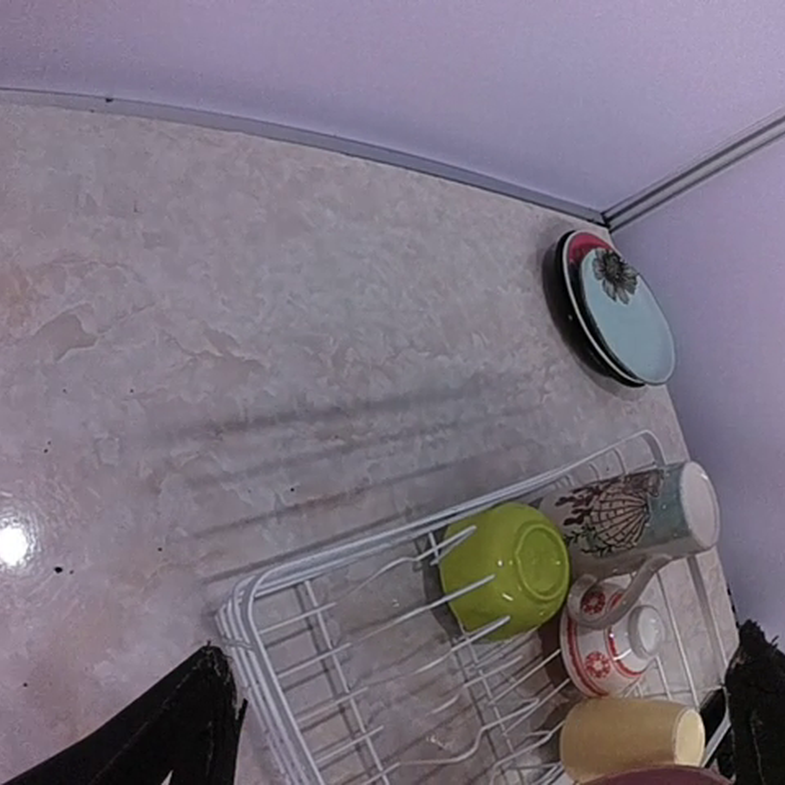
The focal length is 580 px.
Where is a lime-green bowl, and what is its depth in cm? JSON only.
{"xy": [515, 547], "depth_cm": 40.4}
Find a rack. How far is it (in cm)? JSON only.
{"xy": [367, 686], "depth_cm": 35.9}
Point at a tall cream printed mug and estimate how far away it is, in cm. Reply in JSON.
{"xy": [625, 524], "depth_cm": 43.8}
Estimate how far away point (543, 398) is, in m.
0.612
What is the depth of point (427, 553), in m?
0.430
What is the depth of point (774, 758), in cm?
7.5
